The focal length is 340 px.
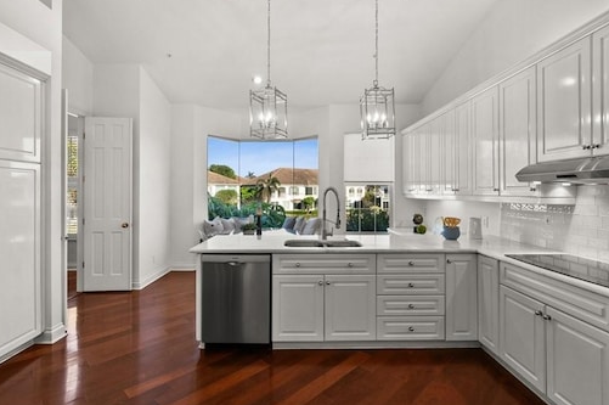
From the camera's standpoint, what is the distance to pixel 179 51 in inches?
193

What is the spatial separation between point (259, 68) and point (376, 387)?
463 centimetres

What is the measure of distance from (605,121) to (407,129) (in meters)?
3.69

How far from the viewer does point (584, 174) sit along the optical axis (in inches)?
83.7

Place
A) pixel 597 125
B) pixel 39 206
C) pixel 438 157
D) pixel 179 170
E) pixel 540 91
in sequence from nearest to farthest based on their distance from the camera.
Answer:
pixel 597 125 → pixel 540 91 → pixel 39 206 → pixel 438 157 → pixel 179 170

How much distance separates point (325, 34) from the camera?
4.60 m

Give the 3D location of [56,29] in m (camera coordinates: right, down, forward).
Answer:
(-2.50, -1.74, 3.34)

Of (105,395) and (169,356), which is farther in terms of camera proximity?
(169,356)

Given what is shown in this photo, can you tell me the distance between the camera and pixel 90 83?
497cm

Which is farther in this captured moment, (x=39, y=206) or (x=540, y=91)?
(x=39, y=206)

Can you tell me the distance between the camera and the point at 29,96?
118 inches

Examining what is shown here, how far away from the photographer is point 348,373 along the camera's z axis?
274cm

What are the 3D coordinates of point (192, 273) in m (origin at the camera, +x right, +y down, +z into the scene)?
(-1.99, 1.25, 6.04)

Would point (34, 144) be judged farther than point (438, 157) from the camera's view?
No

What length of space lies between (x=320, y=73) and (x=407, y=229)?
2957 mm

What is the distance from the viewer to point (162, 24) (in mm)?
4355

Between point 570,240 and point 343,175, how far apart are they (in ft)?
12.4

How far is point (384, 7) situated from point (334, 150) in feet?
8.68

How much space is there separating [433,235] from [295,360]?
7.79 ft

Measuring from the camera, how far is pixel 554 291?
222cm

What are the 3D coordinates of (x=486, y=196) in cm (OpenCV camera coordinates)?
(185, -7, 346)

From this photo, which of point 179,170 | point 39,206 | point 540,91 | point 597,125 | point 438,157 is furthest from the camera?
point 179,170

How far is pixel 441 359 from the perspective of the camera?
3005 mm
